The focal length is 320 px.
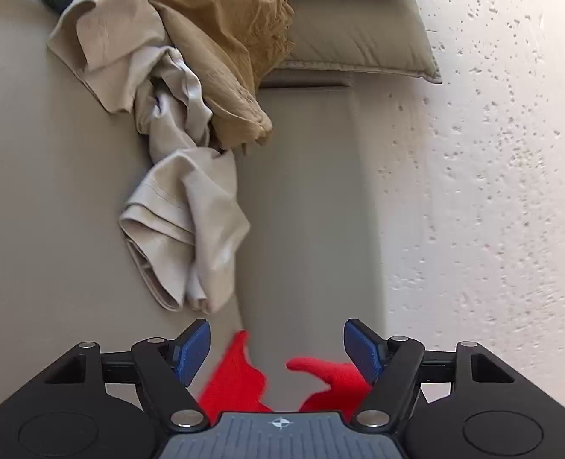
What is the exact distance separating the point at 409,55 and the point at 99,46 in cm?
48.9

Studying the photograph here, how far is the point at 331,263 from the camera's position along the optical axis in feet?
1.690

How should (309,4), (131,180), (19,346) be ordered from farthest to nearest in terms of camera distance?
1. (309,4)
2. (131,180)
3. (19,346)

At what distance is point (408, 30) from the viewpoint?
17.18 inches

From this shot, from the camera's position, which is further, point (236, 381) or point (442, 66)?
point (442, 66)

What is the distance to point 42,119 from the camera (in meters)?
0.137

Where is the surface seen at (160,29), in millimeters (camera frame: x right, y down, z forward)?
(-107, -178, 225)

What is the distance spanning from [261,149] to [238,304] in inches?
9.52

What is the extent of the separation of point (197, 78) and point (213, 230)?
0.447ft

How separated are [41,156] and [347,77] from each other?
505 mm

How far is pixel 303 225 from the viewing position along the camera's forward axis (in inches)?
19.69

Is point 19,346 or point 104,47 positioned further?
point 104,47

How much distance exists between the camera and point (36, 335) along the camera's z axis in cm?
12.1

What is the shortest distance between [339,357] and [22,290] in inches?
20.32

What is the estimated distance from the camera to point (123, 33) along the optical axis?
18.1cm

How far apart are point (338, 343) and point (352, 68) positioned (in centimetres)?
46.8

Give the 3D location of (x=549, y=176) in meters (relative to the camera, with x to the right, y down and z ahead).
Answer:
(0.629, -0.138, 0.543)

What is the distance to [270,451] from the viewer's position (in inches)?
1.89

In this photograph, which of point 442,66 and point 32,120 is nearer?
point 32,120

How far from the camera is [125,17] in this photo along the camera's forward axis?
0.555ft

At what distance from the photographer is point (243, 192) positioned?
1.559 feet

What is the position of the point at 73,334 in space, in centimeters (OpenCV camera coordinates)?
(-12.3, 5.9, 14.8)

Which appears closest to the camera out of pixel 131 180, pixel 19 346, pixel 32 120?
pixel 19 346
